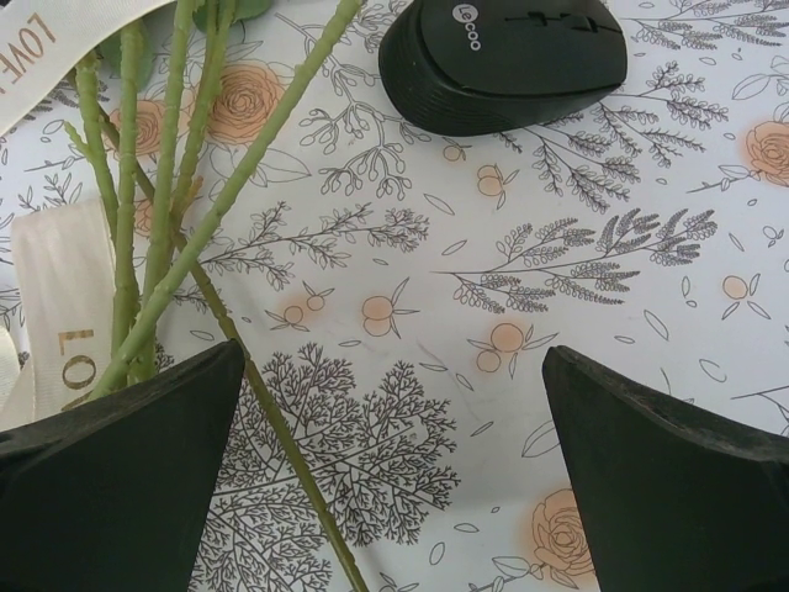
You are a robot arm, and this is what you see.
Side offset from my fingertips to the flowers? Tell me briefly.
Something like 0.080 m left.
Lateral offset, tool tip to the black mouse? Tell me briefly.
0.042 m right, more or less.
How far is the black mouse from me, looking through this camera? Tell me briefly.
Somewhere near 0.181 m.
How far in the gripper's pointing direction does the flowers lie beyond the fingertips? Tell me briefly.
I'd say 0.045 m.
